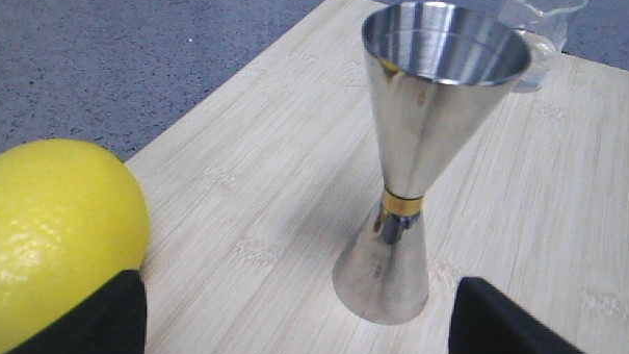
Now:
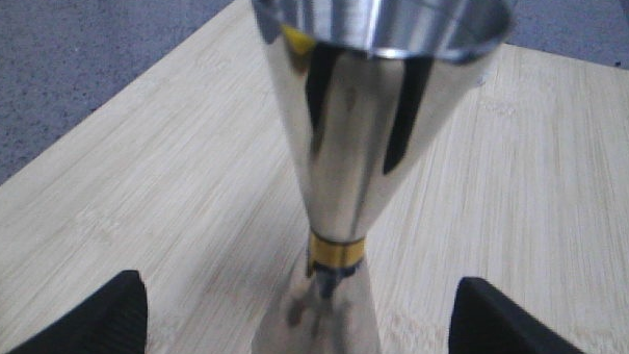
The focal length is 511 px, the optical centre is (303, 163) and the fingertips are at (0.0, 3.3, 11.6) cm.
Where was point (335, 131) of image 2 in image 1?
[408, 125]
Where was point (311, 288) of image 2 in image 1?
[381, 230]
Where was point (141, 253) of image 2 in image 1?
[251, 201]
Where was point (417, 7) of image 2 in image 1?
[471, 43]
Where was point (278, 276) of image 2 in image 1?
[353, 226]
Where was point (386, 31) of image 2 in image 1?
[448, 58]
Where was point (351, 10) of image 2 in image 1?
[425, 42]
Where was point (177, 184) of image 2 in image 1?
[276, 153]
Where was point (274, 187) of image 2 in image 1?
[351, 162]
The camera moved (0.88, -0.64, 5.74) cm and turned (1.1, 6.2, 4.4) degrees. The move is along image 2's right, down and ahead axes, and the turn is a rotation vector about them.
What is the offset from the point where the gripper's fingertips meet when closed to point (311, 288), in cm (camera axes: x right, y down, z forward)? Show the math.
In image 1: (381, 230)
Lens distortion: small
With the camera's turn undone = (381, 230) rotated by (-1.1, -6.2, -4.4) degrees = (331, 235)
Shift in y = 235 − 288 = -53 px
Pixels from centre = 235 − 163 = 72 px
Depth = (focal length × move down − pixels from centre × move ahead) / shift = (511 × (-0.64) − 72 × 5.74) / (-53) = (-327.04 − 413.28) / (-53) = -740.32 / (-53) = 14.0 cm
Right of the camera = (x − centre x) × depth / focal length = (311 − 303) × 14.0 / 511 = 0.2 cm
Down from the camera = (y − centre y) × depth / focal length = (288 − 163) × 14.0 / 511 = 3.4 cm
From the fingertips = (right, down, depth) − fingertips = (0.2, 3.4, 14.0) − (0.0, 3.3, 11.6) = (0.2, 0.1, 2.4) cm
Would the fingertips close on that exact spot? no
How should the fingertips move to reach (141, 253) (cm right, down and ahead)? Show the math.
In image 1: (251, 201)
Lens distortion: small
With the camera's turn undone = (251, 201) rotated by (-1.1, -6.2, -4.4) degrees = (198, 218)
Shift in x = 198 − 141 = 57 px
Pixels from centre = 198 − 303 = -105 px
Depth = (focal length × move right − pixels from centre × move ahead) / shift = (511 × 0.88 − (-105) × 5.74) / 57 = (449.68 − (-602.7)) / 57 = 1052.38 / 57 = 18.5 cm
Right of the camera = (x − centre x) × depth / focal length = (141 − 303) × 18.5 / 511 = -5.9 cm
Down from the camera = (y − centre y) × depth / focal length = (253 − 163) × 18.5 / 511 = 3.3 cm
From the fingertips = (right, down, depth) − fingertips = (-5.9, 3.3, 18.5) − (0.0, 3.3, 11.6) = (-5.9, 0.0, 6.9) cm
Would the fingertips close on that exact spot? no
